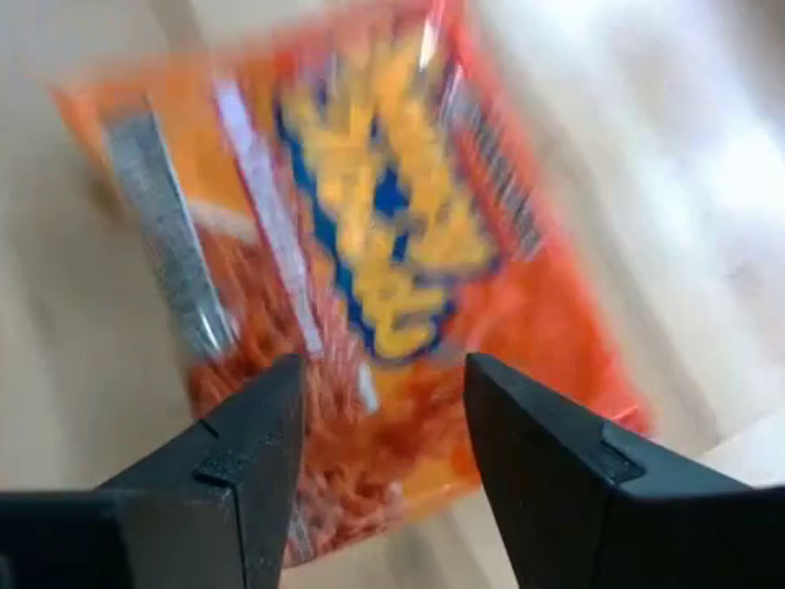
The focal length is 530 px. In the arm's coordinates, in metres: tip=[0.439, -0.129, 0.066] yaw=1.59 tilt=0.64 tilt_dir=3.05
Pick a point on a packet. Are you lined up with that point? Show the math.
Packet: pixel (367, 229)
Going straight down, the gripper lands at: (381, 395)
Gap right in the picture: about -0.004 m
Gap up in the picture: about 0.041 m
Picture right, in the arm's axes = (cos(yaw), sin(yaw)) = (cos(1.59), sin(1.59)) = (-0.019, 1.000)
Picture up, in the arm's axes = (-sin(yaw), cos(yaw)) = (-1.000, -0.019)
Move = gap right * picture right + gap up * picture up = -0.004 * (-0.019, 1.000) + 0.041 * (-1.000, -0.019) = (-0.041, -0.005) m
Goal = tip + move = (0.439, -0.129) + (-0.041, -0.005) = (0.398, -0.134) m
Length of the move = sqrt((-0.041)^2 + (-0.005)^2) = 0.041 m
Lined up (within 0.02 m)? 0.041 >= 0.02, so no
